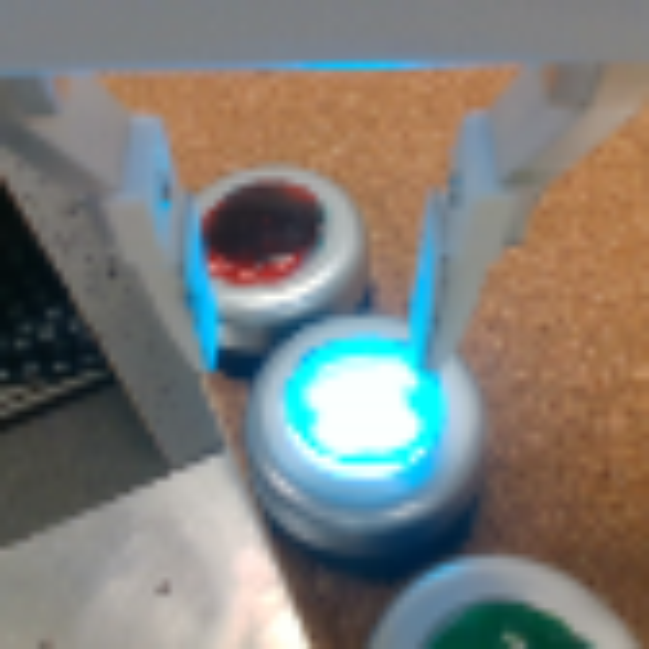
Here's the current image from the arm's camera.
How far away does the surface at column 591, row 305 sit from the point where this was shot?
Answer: Maybe 28.2 cm.
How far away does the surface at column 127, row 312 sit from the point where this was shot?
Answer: Maybe 139.5 cm.
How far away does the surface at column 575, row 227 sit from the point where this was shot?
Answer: Maybe 30.2 cm.
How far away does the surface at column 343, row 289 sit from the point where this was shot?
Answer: Maybe 26.0 cm.
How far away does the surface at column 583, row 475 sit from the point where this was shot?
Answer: Maybe 24.6 cm.
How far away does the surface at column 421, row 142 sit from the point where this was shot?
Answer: Maybe 33.8 cm.
